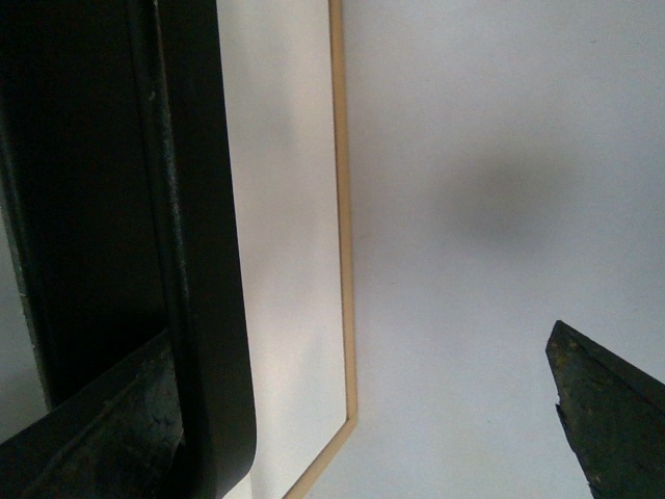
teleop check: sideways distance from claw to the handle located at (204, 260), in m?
left: 0.034 m
